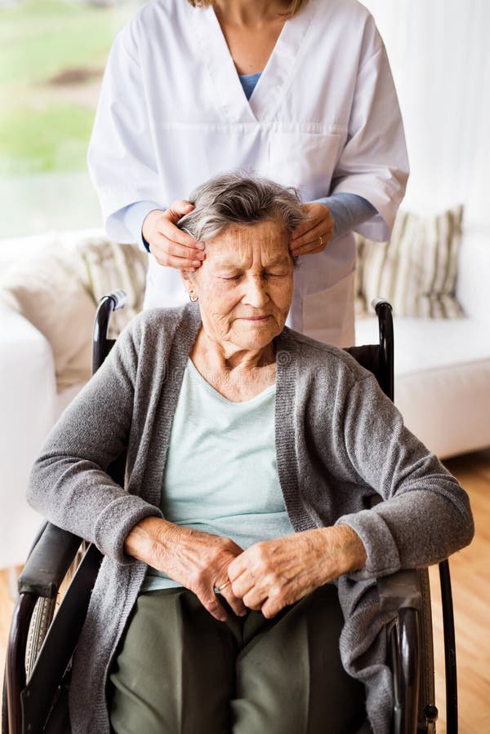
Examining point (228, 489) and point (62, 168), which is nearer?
point (228, 489)

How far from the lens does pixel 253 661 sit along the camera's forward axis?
142 centimetres

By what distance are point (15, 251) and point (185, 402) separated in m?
1.62

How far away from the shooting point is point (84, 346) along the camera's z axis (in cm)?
282

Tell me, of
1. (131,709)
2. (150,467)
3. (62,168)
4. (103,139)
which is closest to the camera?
(131,709)

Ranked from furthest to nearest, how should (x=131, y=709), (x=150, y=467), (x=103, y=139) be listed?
(x=103, y=139) → (x=150, y=467) → (x=131, y=709)

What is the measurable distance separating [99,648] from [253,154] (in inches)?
40.9

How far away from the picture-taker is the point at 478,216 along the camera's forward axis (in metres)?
3.61

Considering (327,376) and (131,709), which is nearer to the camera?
(131,709)

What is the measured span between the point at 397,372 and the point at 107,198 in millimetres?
1460

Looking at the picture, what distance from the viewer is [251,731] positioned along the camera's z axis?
52.0 inches

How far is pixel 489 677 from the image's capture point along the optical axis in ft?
7.35

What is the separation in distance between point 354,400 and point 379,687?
1.62 feet

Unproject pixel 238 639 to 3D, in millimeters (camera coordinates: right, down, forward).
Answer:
(-10, 459, 1463)

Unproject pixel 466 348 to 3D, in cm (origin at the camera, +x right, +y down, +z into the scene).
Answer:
(82, -7, 322)

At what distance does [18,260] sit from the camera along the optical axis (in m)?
2.95

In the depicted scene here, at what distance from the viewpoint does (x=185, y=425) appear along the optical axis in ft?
5.32

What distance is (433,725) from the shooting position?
1493 millimetres

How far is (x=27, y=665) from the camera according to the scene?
5.16 ft

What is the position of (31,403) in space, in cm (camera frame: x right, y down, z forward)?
(-58, 10, 236)

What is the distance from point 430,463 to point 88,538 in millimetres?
596

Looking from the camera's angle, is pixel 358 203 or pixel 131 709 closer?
pixel 131 709

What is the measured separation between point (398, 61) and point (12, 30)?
1.56m
